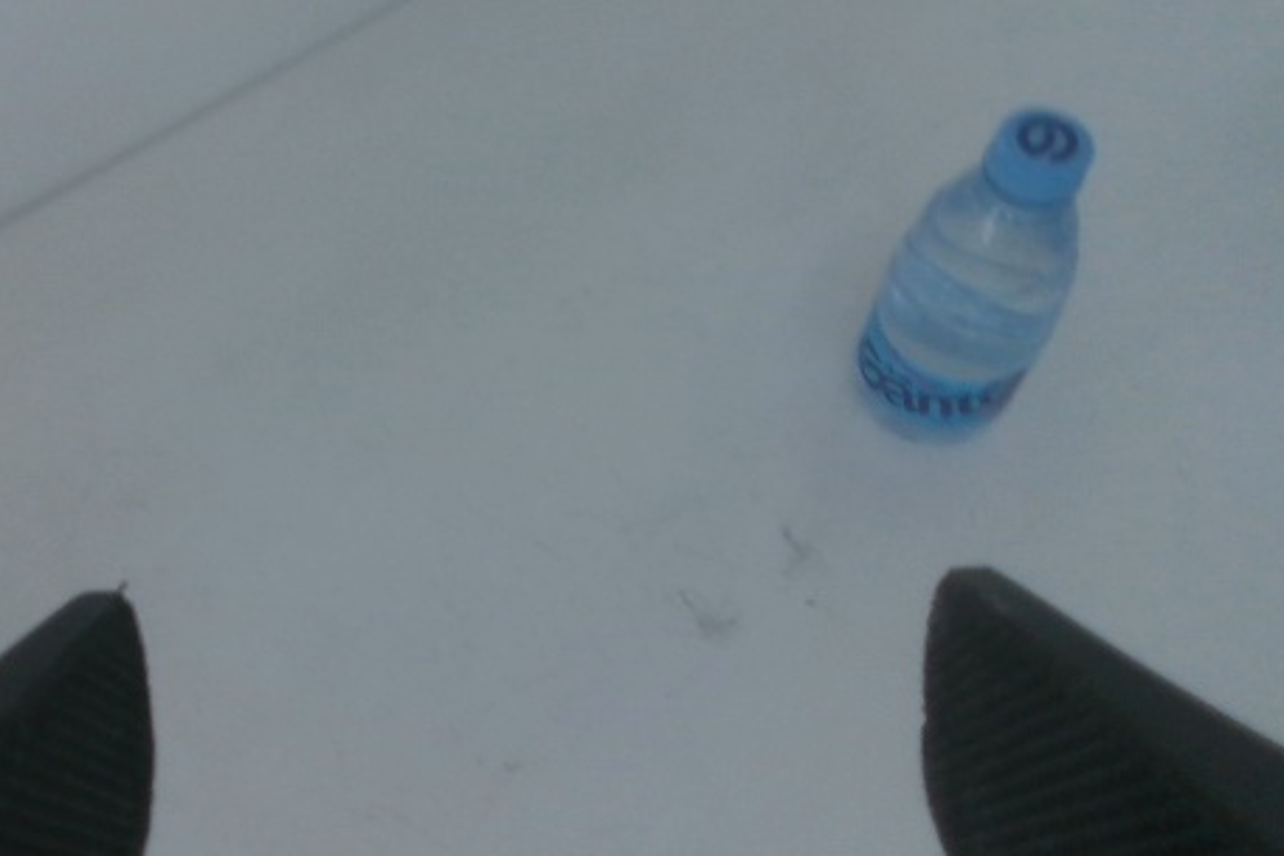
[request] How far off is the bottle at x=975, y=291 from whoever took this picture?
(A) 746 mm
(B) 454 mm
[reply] (B) 454 mm
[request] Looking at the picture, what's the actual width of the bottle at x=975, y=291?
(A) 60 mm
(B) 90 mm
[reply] (A) 60 mm
